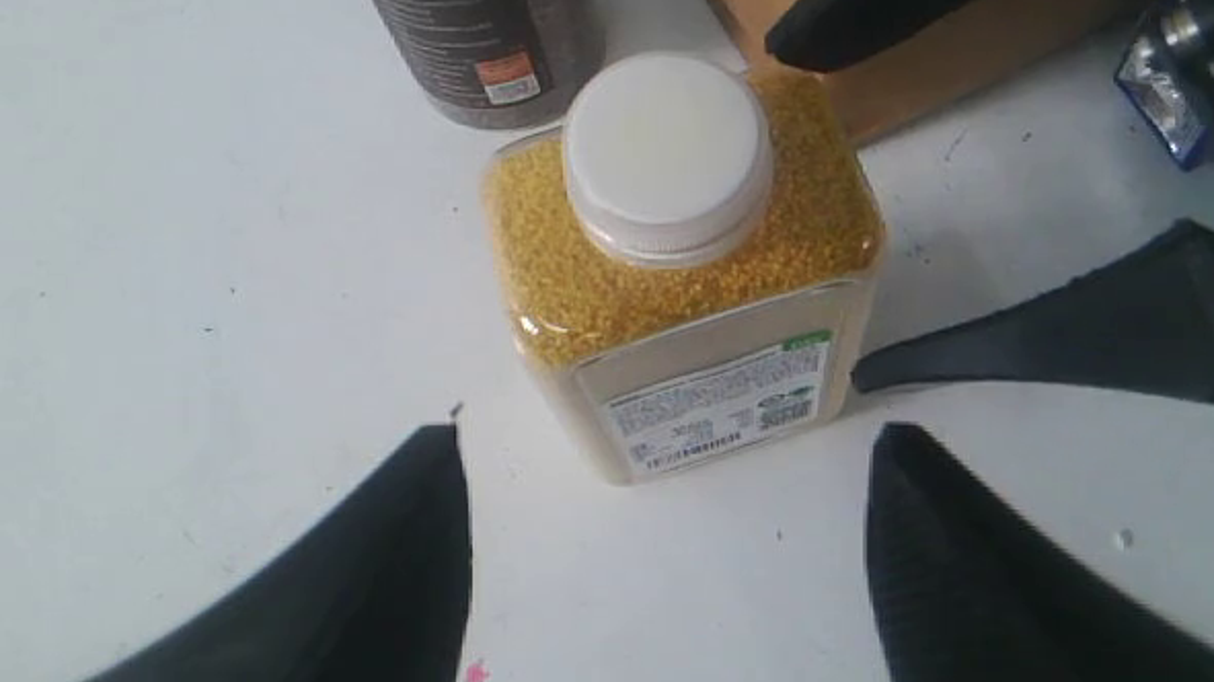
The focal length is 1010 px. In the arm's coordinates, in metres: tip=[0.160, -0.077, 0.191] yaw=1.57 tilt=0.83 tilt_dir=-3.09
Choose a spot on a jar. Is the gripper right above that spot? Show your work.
Jar: at (687, 233)
Going straight down, the gripper lands at: (698, 646)
Gap right in the picture: about 0.002 m
Gap up in the picture: about 0.055 m
Picture right, in the arm's axes = (cos(yaw), sin(yaw)) = (cos(1.57), sin(1.57)) = (0.001, 1.000)
Picture up, in the arm's axes = (-sin(yaw), cos(yaw)) = (-1.000, 0.001)
Move = gap right * picture right + gap up * picture up = 0.002 * (0.001, 1.000) + 0.055 * (-1.000, 0.001) = (-0.055, 0.002) m
Target = tip + move = (0.160, -0.077) + (-0.055, 0.002) = (0.105, -0.075) m
Length of the move = sqrt((-0.055)^2 + 0.002^2) = 0.055 m
Lined up (within 0.02 m)? 0.055 >= 0.02, so no
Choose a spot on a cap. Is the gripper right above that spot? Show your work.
Cap: at (668, 138)
Going straight down, the gripper lands at: (698, 646)
Gap right in the picture: about -0.001 m
Gap up in the picture: about 0.073 m
Picture right, in the arm's axes = (cos(yaw), sin(yaw)) = (cos(1.57), sin(1.57)) = (0.001, 1.000)
Picture up, in the arm's axes = (-sin(yaw), cos(yaw)) = (-1.000, 0.001)
Move = gap right * picture right + gap up * picture up = -0.001 * (0.001, 1.000) + 0.073 * (-1.000, 0.001) = (-0.073, -0.001) m
Target = tip + move = (0.160, -0.077) + (-0.073, -0.001) = (0.087, -0.078) m
Length of the move = sqrt((-0.073)^2 + (-0.001)^2) = 0.073 m
Lined up (within 0.02 m)? 0.073 >= 0.02, so no
